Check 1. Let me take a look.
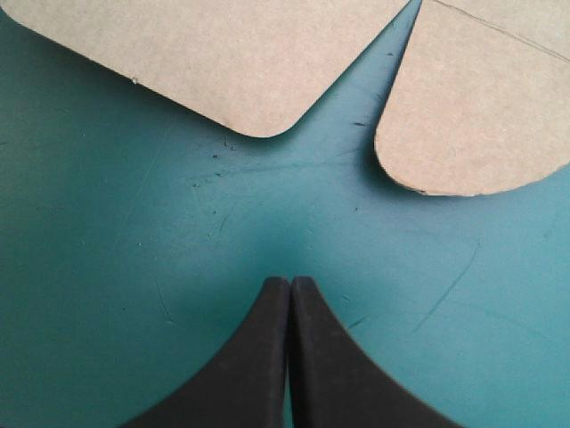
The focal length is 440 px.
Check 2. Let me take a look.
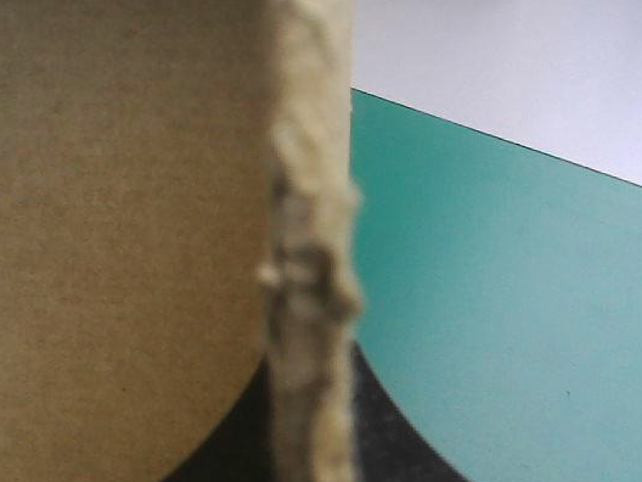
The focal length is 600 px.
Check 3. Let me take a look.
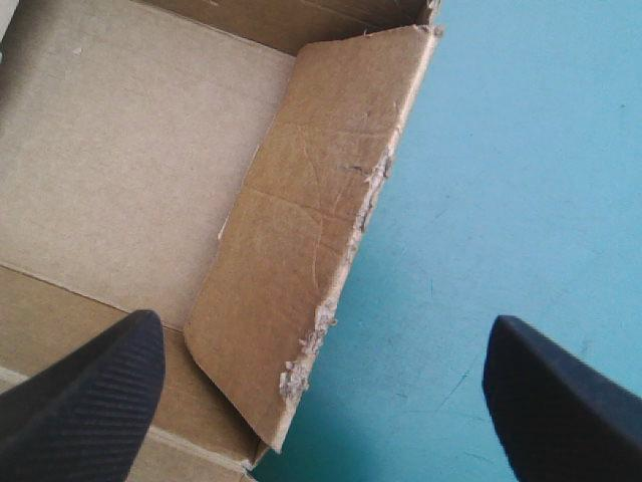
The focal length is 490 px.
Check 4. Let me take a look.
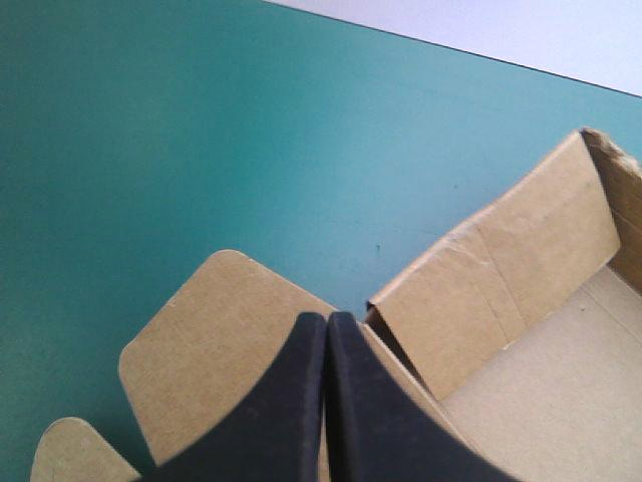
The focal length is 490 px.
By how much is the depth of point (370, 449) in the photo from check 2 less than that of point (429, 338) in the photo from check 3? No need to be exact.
210 mm.
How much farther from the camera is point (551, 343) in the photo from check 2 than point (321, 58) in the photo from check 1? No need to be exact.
302 mm.
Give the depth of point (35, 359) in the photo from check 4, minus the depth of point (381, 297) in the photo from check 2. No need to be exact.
-134 mm.
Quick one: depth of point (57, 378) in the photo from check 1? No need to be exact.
~189 mm.
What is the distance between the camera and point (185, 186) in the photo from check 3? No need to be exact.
~294 mm.
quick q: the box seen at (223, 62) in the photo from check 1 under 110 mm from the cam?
No.
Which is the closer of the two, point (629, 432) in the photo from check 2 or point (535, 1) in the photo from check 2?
Point (629, 432) in the photo from check 2.
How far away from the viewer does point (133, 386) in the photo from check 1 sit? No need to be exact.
~188 mm.
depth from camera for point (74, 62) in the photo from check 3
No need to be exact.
~293 mm.
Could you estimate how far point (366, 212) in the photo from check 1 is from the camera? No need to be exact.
~194 mm.
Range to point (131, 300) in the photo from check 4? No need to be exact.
~408 mm.
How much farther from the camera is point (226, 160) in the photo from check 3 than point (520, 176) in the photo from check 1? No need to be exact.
115 mm.
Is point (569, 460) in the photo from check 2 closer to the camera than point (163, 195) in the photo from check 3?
No.
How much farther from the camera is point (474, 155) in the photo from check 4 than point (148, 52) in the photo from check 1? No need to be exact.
261 mm.
